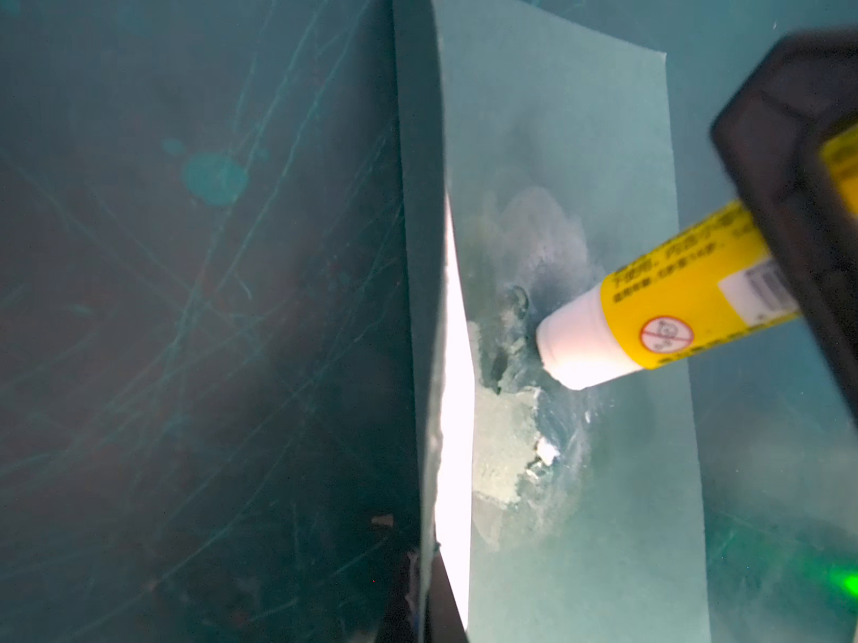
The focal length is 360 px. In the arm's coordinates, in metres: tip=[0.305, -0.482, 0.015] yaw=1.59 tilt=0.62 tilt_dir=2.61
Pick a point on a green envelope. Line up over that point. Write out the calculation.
Green envelope: at (581, 140)
Spot straight below the gripper: (421, 546)
Offset right in the picture ≈ 0.057 m
Offset up in the picture ≈ 0.115 m
Picture right, in the arm's axes = (cos(yaw), sin(yaw)) = (cos(1.59), sin(1.59)) = (-0.019, 1.000)
Picture up, in the arm's axes = (-sin(yaw), cos(yaw)) = (-1.000, -0.019)
Move = offset right × picture right + offset up × picture up = 0.057 × (-0.019, 1.000) + 0.115 × (-1.000, -0.019) = (-0.116, 0.055) m
Target = tip + move = (0.305, -0.482) + (-0.116, 0.055) = (0.189, -0.427) m
Length of the move = √((-0.116)² + 0.055²) = 0.128 m
Already lined up (within 0.02 m)? 0.128 ≥ 0.02, so no
